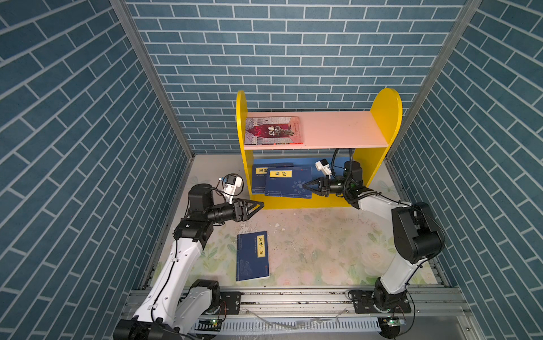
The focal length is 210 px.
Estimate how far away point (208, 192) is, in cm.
58.9
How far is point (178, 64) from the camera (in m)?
0.892
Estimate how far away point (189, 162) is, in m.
1.285
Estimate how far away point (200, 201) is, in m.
0.567
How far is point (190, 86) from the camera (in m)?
0.966
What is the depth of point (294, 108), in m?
1.048
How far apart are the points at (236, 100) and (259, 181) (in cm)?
37.5
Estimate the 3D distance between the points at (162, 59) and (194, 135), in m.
0.410
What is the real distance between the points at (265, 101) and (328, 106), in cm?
31.8
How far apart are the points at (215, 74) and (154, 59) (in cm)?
25.1
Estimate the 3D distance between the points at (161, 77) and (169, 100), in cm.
11.2
